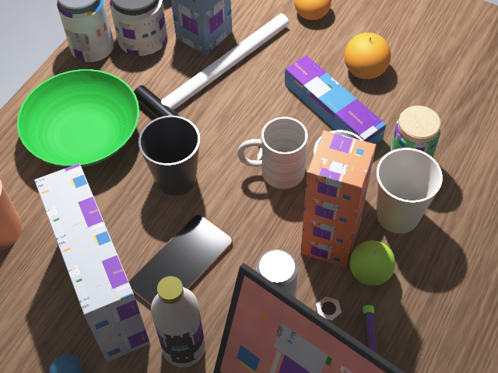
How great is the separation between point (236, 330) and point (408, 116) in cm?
42.1

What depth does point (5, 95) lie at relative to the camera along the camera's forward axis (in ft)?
7.741

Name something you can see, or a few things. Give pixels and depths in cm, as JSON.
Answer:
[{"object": "cup", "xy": [171, 148], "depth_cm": 121.4}, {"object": "box", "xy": [332, 101], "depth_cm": 125.5}]

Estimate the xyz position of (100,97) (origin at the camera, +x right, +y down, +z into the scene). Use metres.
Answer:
(-0.245, -0.147, 1.298)

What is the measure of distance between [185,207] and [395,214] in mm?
317

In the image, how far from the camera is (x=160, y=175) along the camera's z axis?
115.2 centimetres

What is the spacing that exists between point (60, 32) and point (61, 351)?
1.629m

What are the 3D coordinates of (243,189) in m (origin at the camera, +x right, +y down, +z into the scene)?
(-0.008, 0.004, 1.215)

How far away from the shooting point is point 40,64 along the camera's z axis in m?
2.424

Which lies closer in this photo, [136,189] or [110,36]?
[136,189]

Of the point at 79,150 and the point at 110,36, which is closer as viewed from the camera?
the point at 79,150

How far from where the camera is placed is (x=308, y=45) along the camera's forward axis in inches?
54.14

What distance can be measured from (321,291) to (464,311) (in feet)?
0.661

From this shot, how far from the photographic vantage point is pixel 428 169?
1121 mm

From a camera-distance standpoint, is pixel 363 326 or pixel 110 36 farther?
pixel 110 36

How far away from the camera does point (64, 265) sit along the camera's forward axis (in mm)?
1149

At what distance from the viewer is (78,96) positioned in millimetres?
1300

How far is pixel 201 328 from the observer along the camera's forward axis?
3.321ft
